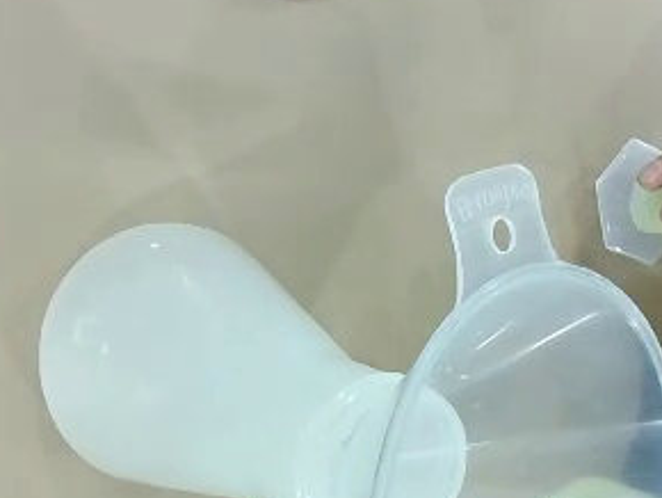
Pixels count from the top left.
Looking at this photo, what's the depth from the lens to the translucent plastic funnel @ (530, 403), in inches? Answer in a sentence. The translucent plastic funnel @ (530, 403) sits 7.1 in from the camera.
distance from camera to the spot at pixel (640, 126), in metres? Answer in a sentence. The spot at pixel (640, 126) is at a depth of 0.484 m.
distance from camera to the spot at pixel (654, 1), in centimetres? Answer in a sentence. Looking through the camera, the spot at pixel (654, 1) is about 48.4 cm away.
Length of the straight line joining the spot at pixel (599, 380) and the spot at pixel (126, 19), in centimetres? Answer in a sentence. Going straight from the spot at pixel (599, 380) to the spot at pixel (126, 19) covers 23.4 cm.
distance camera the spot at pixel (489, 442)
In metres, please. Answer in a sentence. The spot at pixel (489, 442) lies at roughly 0.184 m from the camera.
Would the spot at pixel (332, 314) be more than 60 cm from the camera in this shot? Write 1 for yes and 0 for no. 0
